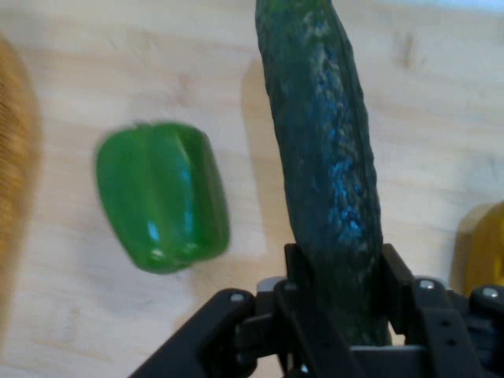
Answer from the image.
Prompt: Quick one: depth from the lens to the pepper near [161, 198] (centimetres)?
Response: 25.0 cm

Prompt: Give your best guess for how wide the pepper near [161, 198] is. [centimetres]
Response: 7.1 cm

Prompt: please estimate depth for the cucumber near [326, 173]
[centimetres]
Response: 15.8 cm

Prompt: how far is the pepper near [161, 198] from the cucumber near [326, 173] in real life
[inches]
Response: 4.6 in

